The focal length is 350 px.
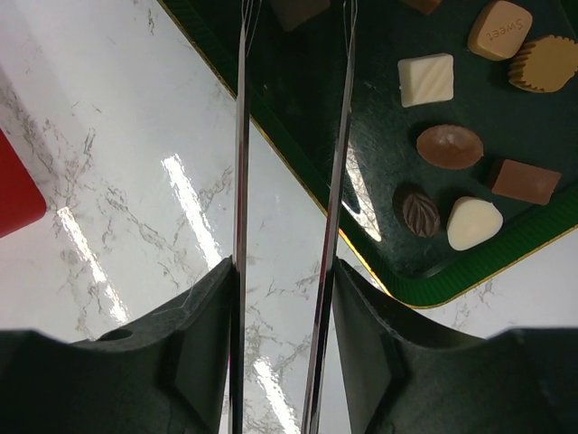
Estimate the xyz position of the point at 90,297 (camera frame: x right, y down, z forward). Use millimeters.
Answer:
(-151, 62, 270)

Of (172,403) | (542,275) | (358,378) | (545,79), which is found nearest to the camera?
(172,403)

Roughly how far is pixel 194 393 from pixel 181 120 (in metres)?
0.180

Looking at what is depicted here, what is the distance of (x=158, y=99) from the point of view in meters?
0.220

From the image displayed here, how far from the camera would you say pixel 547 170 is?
0.205 meters

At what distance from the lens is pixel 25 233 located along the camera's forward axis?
25.4cm

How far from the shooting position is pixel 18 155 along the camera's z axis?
0.769ft

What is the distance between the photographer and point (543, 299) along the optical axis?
10.11 inches

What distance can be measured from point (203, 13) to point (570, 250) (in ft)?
0.937

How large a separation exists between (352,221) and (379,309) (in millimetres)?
148

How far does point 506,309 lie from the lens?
0.261m

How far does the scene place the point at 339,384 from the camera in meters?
0.290

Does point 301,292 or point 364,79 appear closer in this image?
point 364,79

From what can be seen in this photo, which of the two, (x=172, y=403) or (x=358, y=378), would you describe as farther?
(x=358, y=378)

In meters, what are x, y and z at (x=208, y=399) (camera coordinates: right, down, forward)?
(-0.022, 0.050, 0.097)

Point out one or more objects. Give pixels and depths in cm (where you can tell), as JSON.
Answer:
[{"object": "brown chocolate", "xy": [298, 9]}, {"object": "dark green tray", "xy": [379, 244], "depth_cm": 24.4}]

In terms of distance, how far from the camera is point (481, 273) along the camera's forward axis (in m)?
0.229

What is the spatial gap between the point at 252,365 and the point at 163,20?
253mm
